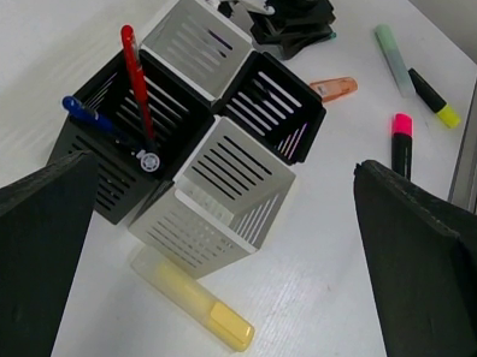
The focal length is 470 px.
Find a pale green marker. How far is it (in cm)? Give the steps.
Pixel: (384, 37)
Edges: (380, 26), (411, 98)
Apparent size = √((411 - 380)² + (98 - 26)²) = 78 px
True size ≈ 11.6 cm
Depth = focal length × true size / apparent size = 470 × 11.6 / 78 = 69.9 cm
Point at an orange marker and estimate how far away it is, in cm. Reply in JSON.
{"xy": [336, 88], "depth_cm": 59.2}
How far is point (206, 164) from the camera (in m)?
0.42
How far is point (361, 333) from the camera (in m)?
0.46
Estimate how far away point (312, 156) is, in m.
0.54
